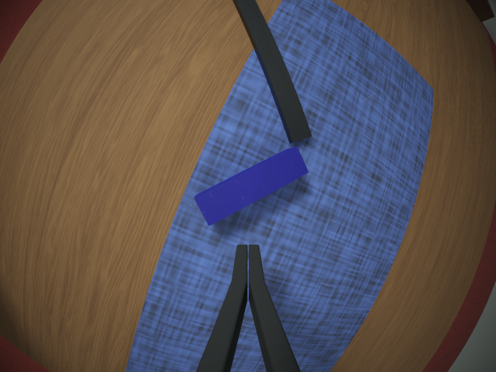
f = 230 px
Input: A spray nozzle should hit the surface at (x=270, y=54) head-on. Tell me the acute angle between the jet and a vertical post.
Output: approximately 0 deg
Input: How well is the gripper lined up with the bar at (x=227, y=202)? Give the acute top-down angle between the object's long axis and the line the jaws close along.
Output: approximately 26 deg
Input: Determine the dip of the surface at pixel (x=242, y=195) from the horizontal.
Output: approximately 0 deg
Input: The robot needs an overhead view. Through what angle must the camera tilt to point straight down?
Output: approximately 12 deg
